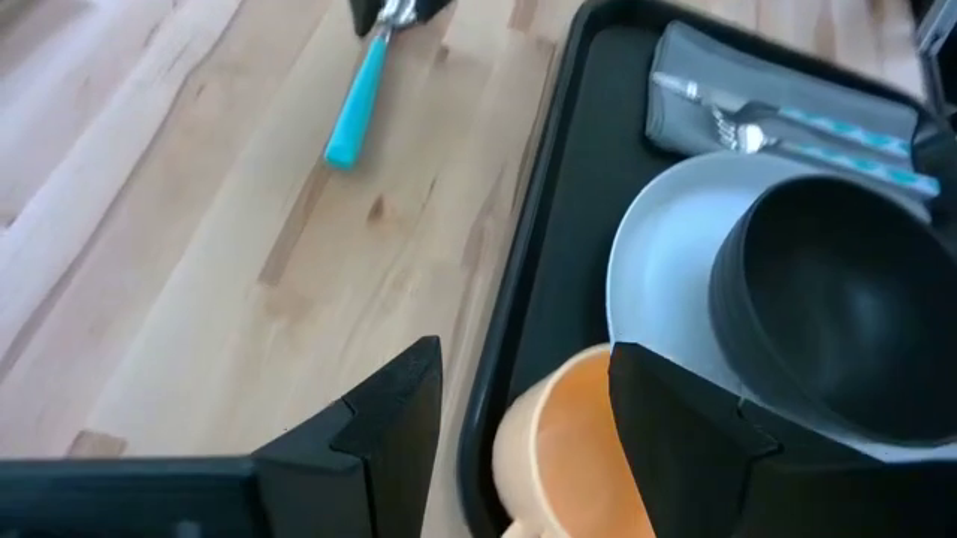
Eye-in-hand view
closer to the fingers: the tray near 595,159 or the cup near 565,487
Options: the tray | the cup
=> the cup
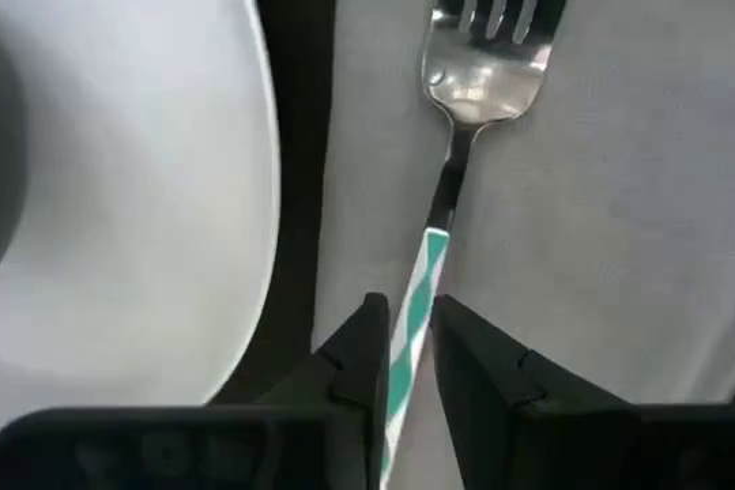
closer to the fingers: the fork near 486,52 or the plate near 109,319
Options: the fork | the plate
=> the fork
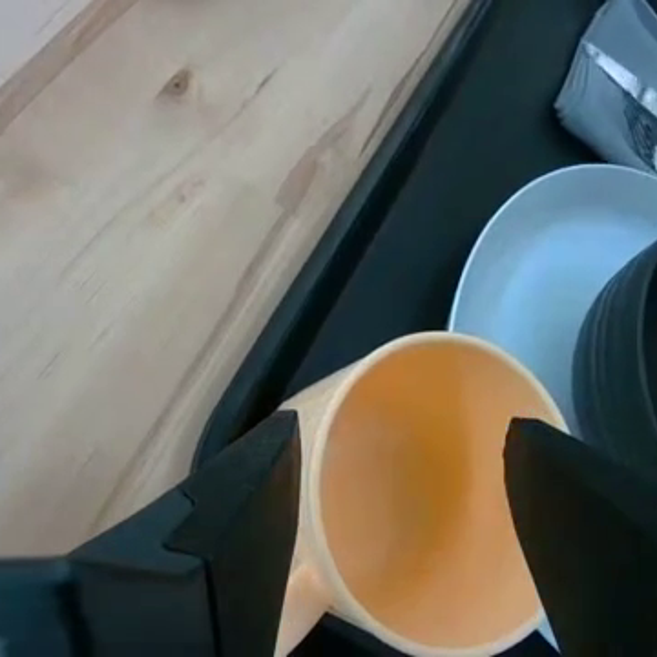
closer to the fingers: the cup near 407,557 or the tray near 477,139
Options: the tray | the cup
=> the cup
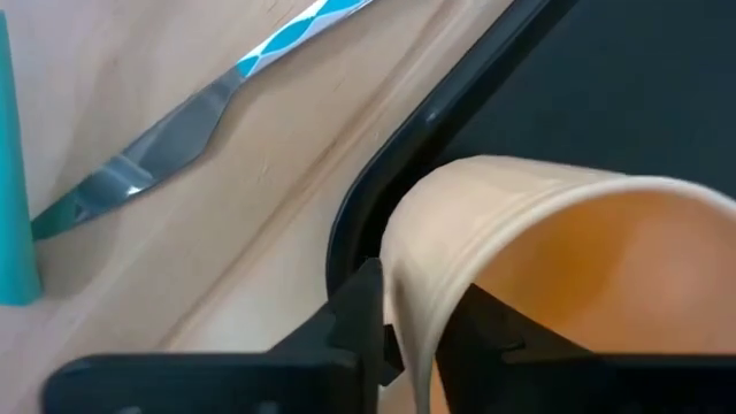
closer to the fingers: the cup near 599,247 or the knife near 169,145
Options: the cup | the knife
=> the cup
